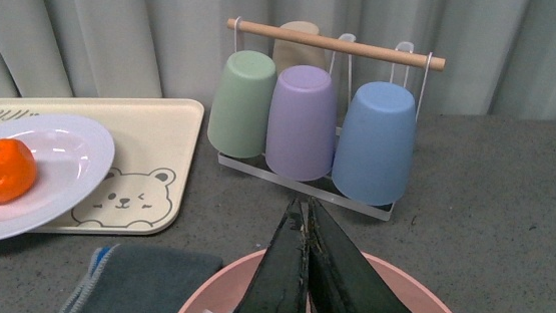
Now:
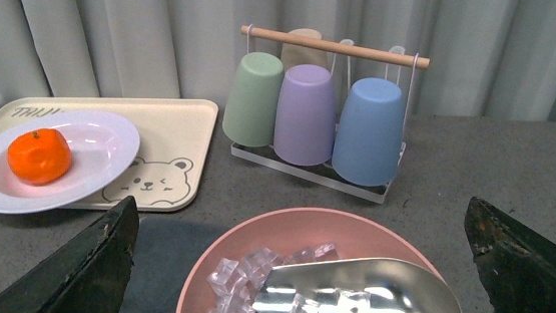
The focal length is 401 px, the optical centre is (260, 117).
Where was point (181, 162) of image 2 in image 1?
[162, 173]
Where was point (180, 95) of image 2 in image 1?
[162, 94]
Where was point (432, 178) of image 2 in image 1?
[442, 188]
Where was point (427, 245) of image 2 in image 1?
[440, 271]
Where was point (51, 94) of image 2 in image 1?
[18, 94]
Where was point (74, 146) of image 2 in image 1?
[41, 157]
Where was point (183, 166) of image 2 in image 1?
[165, 177]
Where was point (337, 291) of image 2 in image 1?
out of view
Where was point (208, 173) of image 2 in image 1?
[193, 185]
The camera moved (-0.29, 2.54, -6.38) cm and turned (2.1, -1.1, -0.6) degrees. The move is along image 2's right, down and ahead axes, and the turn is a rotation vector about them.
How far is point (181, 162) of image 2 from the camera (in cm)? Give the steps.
Same point in image 1: (162, 173)
Lens distortion: small
With the camera's turn undone = (162, 173) rotated by (-2.1, 1.1, 0.6) degrees = (169, 187)
Parallax in y = 187 − 162 = 25 px
Pixels from centre = 187 − 117 = 70 px
Depth = (focal length × move down − pixels from centre × move ahead) ÷ parallax = (401 × 2.54 − 70 × (-6.38)) ÷ 25 = (1018.54 − (-446.6)) ÷ 25 = 1465.14 ÷ 25 = 58.6 cm
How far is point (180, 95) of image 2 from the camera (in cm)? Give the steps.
Same point in image 1: (162, 94)
Lens distortion: small
With the camera's turn undone = (162, 94) rotated by (-2.1, 1.1, 0.6) degrees = (170, 108)
Parallax in y = 108 − 95 = 13 px
Pixels from centre = 108 − 117 = -9 px
Depth = (focal length × move down − pixels from centre × move ahead) ÷ parallax = (401 × 2.54 − (-9) × (-6.38)) ÷ 13 = (1018.54 − 57.42) ÷ 13 = 961.12 ÷ 13 = 73.9 cm
